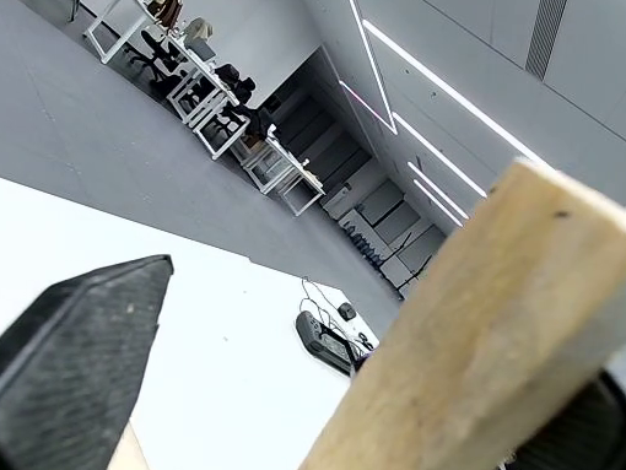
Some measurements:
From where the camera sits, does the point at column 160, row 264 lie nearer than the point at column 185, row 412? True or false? true
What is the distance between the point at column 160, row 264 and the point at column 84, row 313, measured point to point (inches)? 1.0
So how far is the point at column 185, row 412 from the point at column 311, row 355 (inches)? 14.6
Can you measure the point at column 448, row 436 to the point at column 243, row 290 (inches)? 23.2
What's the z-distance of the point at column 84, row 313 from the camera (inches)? 2.7
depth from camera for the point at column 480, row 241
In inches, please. 2.9
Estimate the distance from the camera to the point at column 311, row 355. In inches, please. 27.1
